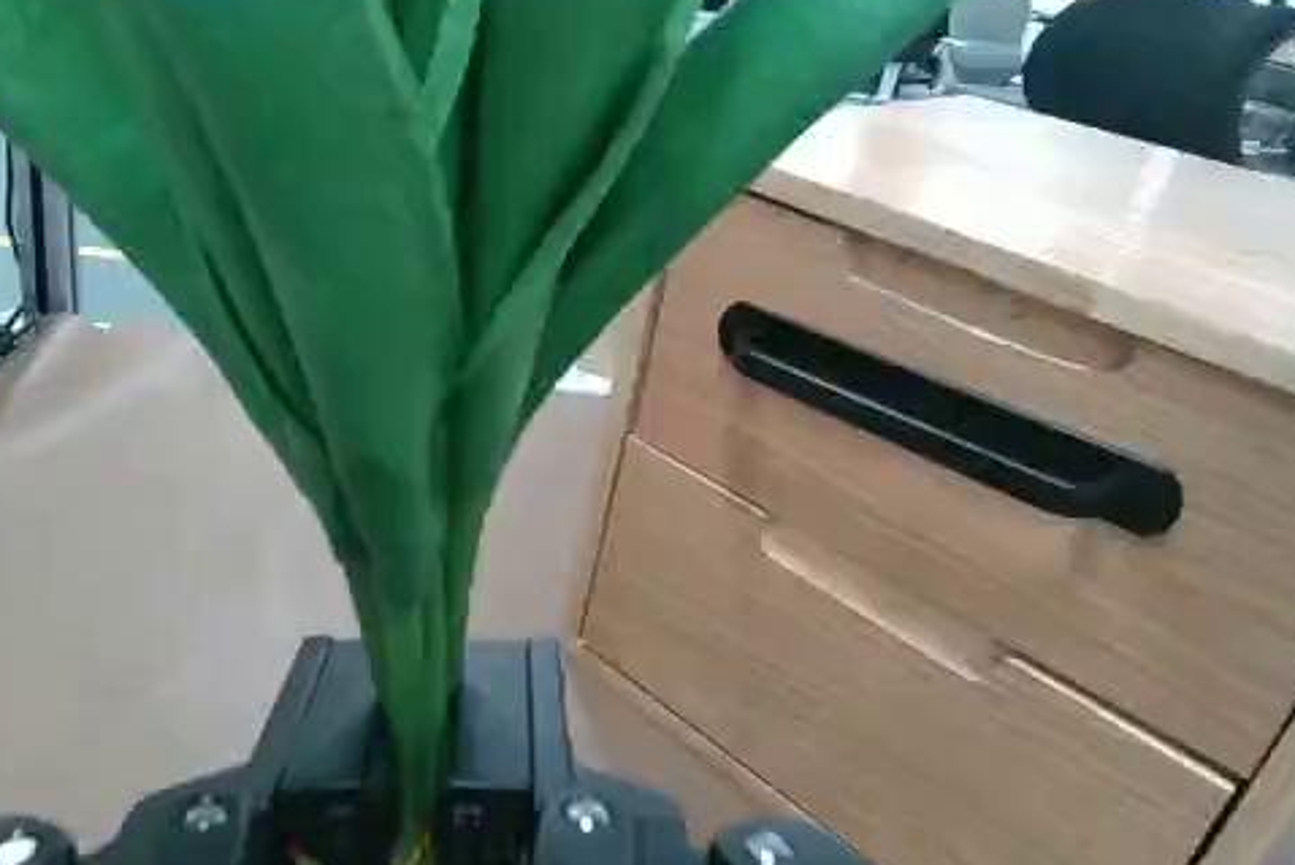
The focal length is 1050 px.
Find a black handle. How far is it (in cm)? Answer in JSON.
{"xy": [1066, 475], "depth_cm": 39.4}
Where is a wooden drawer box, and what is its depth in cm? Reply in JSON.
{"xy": [1017, 803], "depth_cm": 46.0}
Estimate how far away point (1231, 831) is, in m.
0.40
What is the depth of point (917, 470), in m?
0.46
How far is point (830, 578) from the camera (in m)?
0.51
